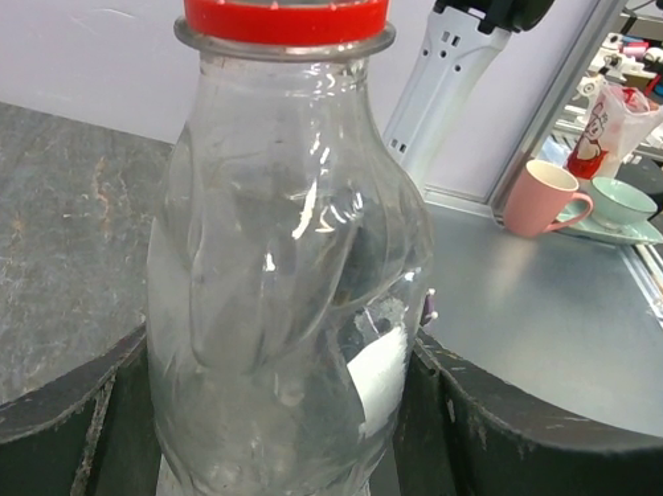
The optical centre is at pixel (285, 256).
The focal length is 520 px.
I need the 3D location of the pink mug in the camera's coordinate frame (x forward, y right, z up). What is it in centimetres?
[77.3, 38.8, 10.1]
